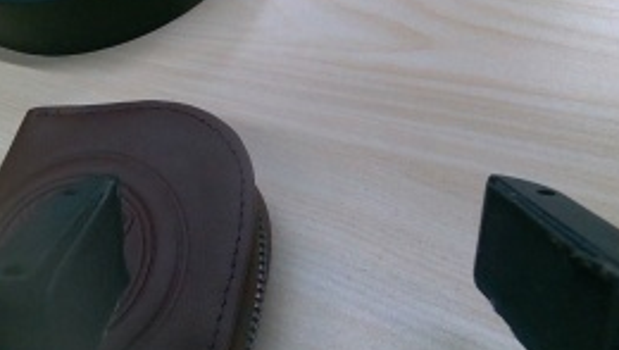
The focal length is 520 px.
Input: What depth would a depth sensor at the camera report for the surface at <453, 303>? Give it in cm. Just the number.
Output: 14.5
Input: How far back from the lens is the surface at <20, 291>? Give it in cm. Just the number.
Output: 6.1
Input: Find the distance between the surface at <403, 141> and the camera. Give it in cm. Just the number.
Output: 17.4
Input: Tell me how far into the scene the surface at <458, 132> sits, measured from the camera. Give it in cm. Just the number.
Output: 17.3
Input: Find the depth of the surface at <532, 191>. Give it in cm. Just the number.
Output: 9.3
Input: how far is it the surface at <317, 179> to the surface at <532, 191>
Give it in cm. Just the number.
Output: 8.5
